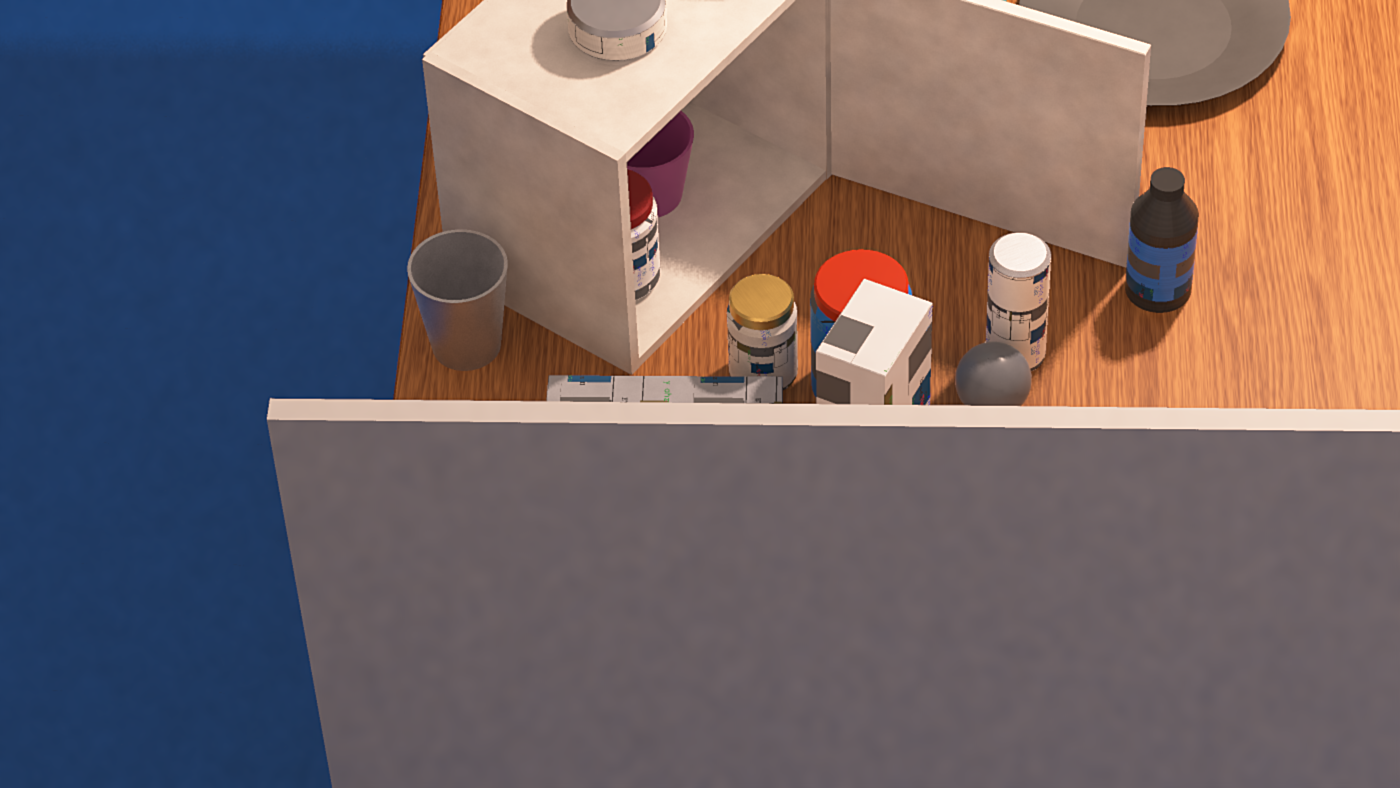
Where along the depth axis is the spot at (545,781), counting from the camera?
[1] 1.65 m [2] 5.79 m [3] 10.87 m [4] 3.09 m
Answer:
4
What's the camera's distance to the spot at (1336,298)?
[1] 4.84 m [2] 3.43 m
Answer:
2
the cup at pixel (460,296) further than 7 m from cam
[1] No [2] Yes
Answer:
1
